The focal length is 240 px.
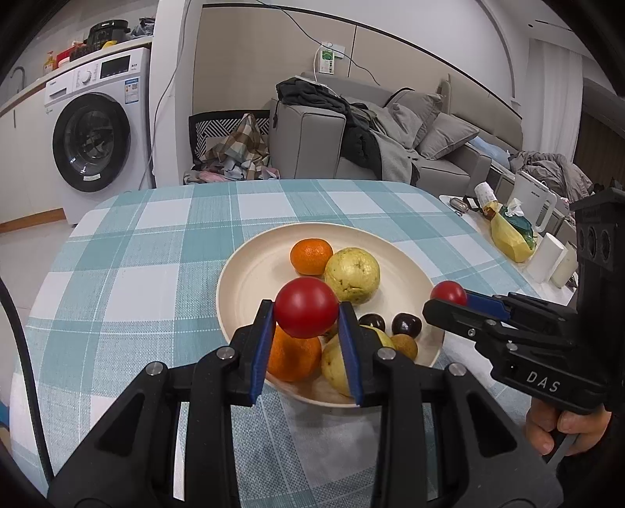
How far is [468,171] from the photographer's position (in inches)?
50.63

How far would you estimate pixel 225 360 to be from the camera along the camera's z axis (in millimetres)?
73

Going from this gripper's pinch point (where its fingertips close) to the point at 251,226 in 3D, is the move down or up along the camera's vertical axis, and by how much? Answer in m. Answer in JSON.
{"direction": "up", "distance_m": 0.058}

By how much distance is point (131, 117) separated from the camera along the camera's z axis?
0.710 m

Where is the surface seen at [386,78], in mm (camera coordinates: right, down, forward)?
(605, -1252, 1423)

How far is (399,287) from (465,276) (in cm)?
12.3

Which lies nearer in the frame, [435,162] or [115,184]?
[115,184]

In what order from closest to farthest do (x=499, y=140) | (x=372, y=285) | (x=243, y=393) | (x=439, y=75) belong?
(x=243, y=393) → (x=372, y=285) → (x=439, y=75) → (x=499, y=140)

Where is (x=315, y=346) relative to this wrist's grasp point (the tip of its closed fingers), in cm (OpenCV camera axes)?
(0.6, 3.0, 1.2)

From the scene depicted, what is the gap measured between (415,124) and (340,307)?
139.7 cm

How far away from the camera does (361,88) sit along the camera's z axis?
137.6 centimetres

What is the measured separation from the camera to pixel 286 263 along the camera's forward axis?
24.2 centimetres

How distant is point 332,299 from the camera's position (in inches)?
4.49

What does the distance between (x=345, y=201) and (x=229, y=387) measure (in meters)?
0.353

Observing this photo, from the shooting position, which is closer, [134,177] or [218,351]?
[218,351]

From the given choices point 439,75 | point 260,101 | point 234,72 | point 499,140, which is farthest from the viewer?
point 499,140

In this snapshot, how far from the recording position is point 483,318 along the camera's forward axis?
4.36 inches

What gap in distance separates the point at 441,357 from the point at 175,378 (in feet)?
0.675

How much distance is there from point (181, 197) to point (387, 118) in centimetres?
118.1

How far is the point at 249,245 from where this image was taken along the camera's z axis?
225 millimetres

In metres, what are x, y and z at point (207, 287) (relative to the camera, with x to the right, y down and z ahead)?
(-0.093, 0.041, 0.210)

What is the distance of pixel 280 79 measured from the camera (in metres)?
1.279

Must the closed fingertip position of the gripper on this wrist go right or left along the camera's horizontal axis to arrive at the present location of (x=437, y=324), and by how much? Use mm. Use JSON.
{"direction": "right", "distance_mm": 87}

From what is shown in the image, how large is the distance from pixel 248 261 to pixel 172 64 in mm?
1023

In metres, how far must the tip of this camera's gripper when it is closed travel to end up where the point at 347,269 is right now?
0.064

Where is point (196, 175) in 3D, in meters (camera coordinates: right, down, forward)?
(-0.606, -0.379, 1.190)

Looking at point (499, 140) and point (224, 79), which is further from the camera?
point (499, 140)
